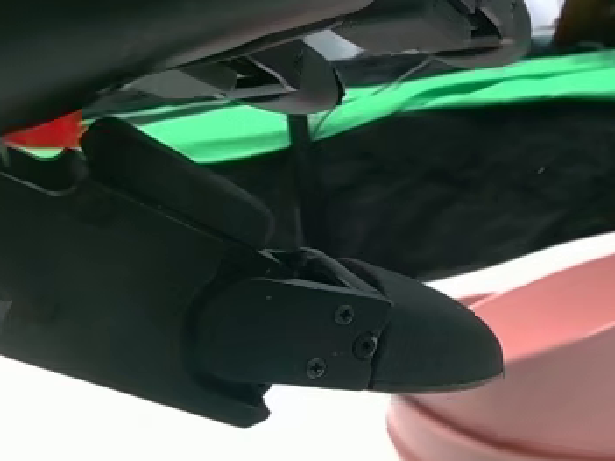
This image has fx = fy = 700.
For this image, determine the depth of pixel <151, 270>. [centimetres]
10.1 cm
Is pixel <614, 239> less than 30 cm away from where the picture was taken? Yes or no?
no
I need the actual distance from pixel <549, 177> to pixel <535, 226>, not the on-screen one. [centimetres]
6.3 cm
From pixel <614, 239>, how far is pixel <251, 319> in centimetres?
53.6 cm
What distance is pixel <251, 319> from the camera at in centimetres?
11.0 cm
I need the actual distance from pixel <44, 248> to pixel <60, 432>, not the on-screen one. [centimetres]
34.2 cm
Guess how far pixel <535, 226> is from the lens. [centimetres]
82.5 cm
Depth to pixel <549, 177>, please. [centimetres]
81.4 cm
